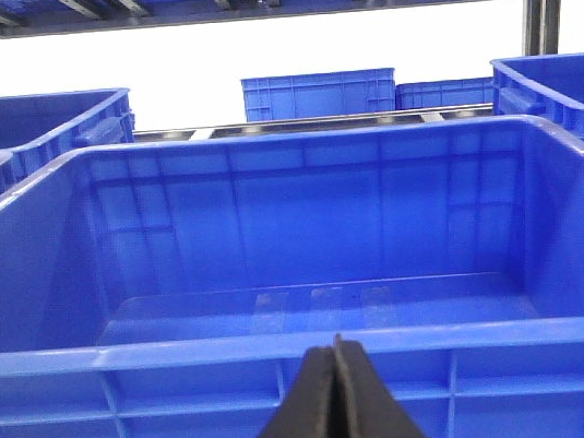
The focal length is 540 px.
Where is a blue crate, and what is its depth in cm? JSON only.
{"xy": [362, 91], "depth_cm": 151.7}
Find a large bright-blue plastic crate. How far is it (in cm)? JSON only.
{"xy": [161, 282], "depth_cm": 54.9}
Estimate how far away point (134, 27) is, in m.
2.03
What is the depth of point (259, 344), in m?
0.21
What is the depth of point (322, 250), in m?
0.54
